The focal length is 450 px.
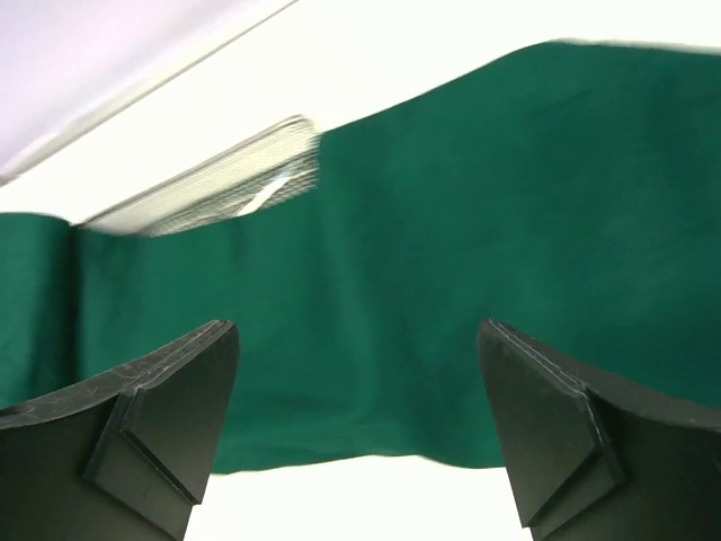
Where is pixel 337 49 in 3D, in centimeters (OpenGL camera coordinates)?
(-2.0, 21.2, -42.5)

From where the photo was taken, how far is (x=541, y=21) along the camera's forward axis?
337 mm

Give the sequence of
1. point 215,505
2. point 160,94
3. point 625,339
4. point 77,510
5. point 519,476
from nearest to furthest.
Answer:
point 77,510
point 519,476
point 625,339
point 215,505
point 160,94

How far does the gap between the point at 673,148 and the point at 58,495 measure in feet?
1.15

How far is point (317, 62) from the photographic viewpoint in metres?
0.44

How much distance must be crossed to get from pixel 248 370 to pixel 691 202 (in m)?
0.36

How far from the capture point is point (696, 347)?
277mm

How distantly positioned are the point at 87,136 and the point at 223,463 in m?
0.49

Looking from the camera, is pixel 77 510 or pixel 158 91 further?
pixel 158 91

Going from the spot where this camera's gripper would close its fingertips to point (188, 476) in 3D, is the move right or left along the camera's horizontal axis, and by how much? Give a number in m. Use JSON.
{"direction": "left", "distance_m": 0.038}

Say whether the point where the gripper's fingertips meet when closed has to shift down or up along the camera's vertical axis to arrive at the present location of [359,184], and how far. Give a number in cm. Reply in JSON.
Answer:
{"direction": "up", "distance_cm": 8.6}

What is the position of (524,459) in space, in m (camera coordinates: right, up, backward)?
(0.041, -0.047, -0.109)

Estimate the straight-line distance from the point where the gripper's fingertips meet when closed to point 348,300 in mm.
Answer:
194

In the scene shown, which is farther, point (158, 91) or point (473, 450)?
point (158, 91)

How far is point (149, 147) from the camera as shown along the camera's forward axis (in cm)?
55.2

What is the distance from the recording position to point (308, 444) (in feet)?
1.29

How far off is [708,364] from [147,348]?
1.578ft

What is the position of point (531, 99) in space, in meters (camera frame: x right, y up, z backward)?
(0.124, 0.121, -0.315)

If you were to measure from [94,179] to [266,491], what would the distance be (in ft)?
1.54

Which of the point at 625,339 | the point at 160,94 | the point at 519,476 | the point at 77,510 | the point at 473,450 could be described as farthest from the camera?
the point at 160,94

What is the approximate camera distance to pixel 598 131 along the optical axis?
0.30 m

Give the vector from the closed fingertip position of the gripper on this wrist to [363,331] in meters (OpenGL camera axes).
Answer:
(0.007, -0.029, -0.191)

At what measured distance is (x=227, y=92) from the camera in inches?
19.38

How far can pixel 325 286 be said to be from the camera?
15.04 inches

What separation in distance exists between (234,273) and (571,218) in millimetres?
304

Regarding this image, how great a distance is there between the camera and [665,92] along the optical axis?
287mm

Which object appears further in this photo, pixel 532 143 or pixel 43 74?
pixel 43 74
